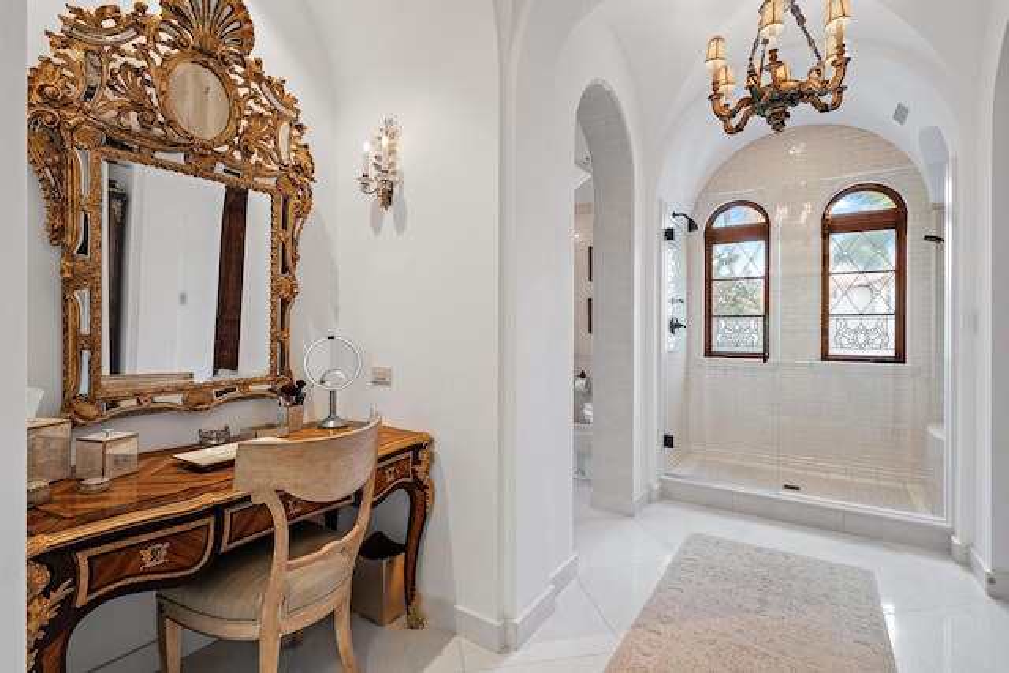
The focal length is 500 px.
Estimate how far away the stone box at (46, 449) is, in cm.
143.6
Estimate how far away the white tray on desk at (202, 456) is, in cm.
171.7
